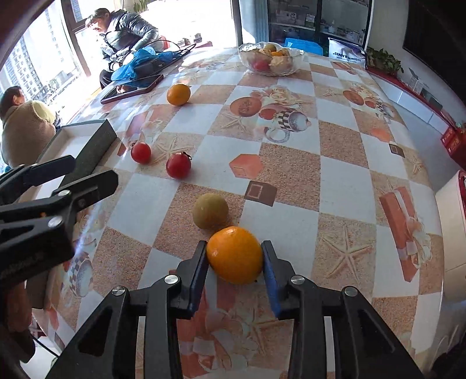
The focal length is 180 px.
Q1. Suppose a camera move to centre the phone is too small. Which side of centre will the phone still be on, left or right?
A1. Left.

Q2. Working up from the photo's lower edge, would the yellow fruit at column 178, row 94 be met sooner than the red fruit at column 178, row 163?
A2. No.

Q3. Sweeping your gaze up the frame from its lower edge, which would you notice first, the phone or the large orange at column 233, row 250?
A3. The large orange.

Q4. If the camera were pointing due south, would the phone be west or east of the large orange at column 233, row 250?
A4. East.

